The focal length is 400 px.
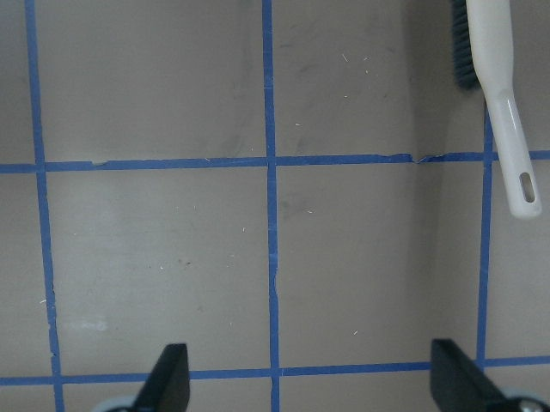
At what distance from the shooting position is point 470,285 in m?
0.448

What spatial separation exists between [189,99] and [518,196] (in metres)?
0.327

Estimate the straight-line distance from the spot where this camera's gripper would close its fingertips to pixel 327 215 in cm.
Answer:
28.2

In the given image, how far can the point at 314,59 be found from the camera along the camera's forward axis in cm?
41.5

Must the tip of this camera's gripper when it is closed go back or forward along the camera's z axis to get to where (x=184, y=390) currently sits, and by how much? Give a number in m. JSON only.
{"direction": "back", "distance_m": 0.020}

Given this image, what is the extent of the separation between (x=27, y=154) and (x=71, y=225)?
0.282 ft

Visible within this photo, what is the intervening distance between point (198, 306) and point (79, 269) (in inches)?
5.29

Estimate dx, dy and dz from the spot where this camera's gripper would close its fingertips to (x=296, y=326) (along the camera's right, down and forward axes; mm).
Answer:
(10, 76, 287)

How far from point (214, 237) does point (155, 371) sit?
310 millimetres

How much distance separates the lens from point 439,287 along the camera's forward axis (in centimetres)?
44.8

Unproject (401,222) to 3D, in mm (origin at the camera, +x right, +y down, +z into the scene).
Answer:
(138, 17, 438)

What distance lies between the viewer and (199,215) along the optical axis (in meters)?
0.430

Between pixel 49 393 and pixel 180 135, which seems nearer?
pixel 180 135

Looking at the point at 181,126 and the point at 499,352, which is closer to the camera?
the point at 181,126

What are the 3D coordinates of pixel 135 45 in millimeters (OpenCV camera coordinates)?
(-144, -167, 408)

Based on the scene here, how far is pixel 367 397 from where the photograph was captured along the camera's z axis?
0.460 m

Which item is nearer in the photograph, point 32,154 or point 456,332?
point 32,154

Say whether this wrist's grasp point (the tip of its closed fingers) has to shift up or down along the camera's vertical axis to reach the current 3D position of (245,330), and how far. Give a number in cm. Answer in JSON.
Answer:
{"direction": "down", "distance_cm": 8.1}

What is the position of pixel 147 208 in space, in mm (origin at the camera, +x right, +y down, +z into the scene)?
(-138, 1, 427)

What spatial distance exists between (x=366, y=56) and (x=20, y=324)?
474 millimetres

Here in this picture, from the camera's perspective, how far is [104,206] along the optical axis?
42.6 cm

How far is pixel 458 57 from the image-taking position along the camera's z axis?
1.360 ft

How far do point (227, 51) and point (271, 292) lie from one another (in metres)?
0.261

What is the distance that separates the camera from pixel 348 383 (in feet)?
1.500

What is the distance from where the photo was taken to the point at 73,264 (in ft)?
1.417
